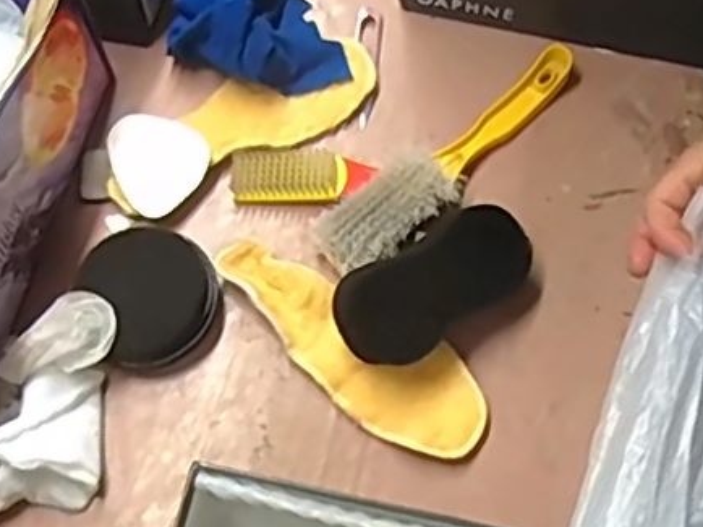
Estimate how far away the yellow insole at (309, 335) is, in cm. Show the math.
Edge pixels: (217, 270), (489, 421)
Real size across the line of sight ≈ 19.9 cm
Apparent size = √((489 - 217)² + (421 - 270)²) = 311 px
Focal length ≈ 940 px
Depth = focal length · real size / apparent size = 940 · 19.9 / 311 = 60.1 cm
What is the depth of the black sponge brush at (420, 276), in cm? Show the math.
Edge pixels: (344, 343), (524, 230)
Real size across the line of sight ≈ 13.6 cm
Apparent size = √((524 - 344)² + (343 - 230)²) = 213 px
Depth = focal length · real size / apparent size = 940 · 13.6 / 213 = 60.0 cm
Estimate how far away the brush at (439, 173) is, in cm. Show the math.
Edge pixels: (325, 259), (572, 70)
Real size across the line of sight ≈ 21.5 cm
Apparent size = √((572 - 325)² + (259 - 70)²) = 311 px
Depth = focal length · real size / apparent size = 940 · 21.5 / 311 = 65.0 cm
